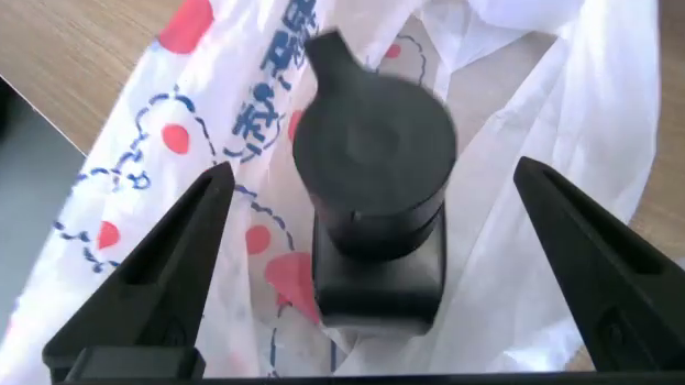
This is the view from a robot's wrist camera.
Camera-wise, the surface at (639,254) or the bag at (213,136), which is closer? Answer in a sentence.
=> The surface at (639,254) and the bag at (213,136) differ in depth, and the closer of them is the surface at (639,254).
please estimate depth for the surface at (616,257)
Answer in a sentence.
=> The surface at (616,257) has a depth from the camera of 77 millimeters.
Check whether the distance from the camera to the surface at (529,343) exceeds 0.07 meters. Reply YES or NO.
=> YES
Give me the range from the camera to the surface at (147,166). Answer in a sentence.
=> The range from the camera to the surface at (147,166) is 118 millimeters.
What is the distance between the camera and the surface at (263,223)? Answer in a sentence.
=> Looking through the camera, the surface at (263,223) is about 202 millimeters away.
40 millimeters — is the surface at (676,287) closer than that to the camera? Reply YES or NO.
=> NO
